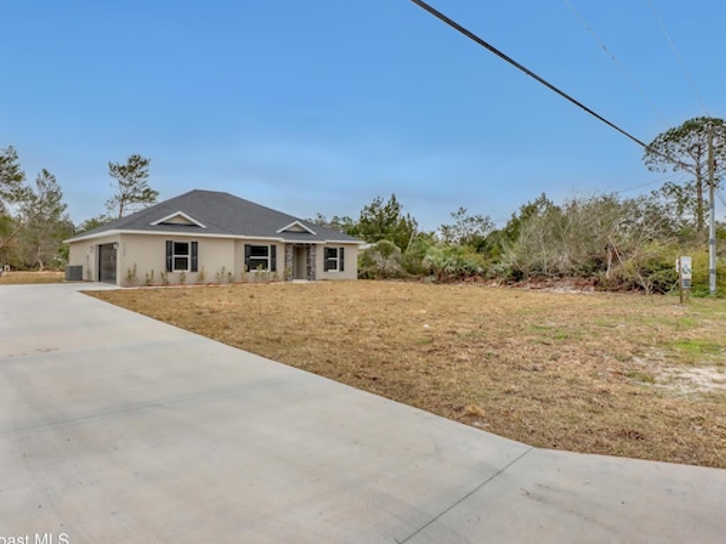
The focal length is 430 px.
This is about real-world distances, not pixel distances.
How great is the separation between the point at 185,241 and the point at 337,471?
17613 millimetres

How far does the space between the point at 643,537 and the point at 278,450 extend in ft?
7.05

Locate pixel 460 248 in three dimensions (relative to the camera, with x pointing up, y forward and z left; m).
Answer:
(1.45, 26.63, -5.85)

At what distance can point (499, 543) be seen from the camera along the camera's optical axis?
215 cm

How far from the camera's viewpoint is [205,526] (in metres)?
2.14

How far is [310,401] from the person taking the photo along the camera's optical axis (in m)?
4.15

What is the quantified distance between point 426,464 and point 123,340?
5.60 metres

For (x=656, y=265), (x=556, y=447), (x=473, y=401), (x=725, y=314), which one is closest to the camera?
(x=556, y=447)

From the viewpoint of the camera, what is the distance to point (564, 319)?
409 inches

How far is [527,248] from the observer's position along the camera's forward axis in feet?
73.7

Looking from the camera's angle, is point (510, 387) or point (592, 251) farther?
point (592, 251)

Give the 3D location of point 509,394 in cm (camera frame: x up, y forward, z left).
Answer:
(-128, 464, -151)

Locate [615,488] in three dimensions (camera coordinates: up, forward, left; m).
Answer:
(-1.32, 2.75, -1.52)

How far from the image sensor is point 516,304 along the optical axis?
45.3 ft

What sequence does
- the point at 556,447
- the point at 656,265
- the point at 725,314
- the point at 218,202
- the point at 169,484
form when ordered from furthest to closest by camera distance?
1. the point at 218,202
2. the point at 656,265
3. the point at 725,314
4. the point at 556,447
5. the point at 169,484

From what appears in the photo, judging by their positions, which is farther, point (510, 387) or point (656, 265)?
point (656, 265)

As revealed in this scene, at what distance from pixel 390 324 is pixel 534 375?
13.2 ft

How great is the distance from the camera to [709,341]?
781cm

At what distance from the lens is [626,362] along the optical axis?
623 cm

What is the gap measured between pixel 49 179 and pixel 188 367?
128ft

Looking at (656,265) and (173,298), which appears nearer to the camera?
(173,298)

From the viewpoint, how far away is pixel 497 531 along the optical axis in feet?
7.37

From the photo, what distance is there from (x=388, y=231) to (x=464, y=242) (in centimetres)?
726
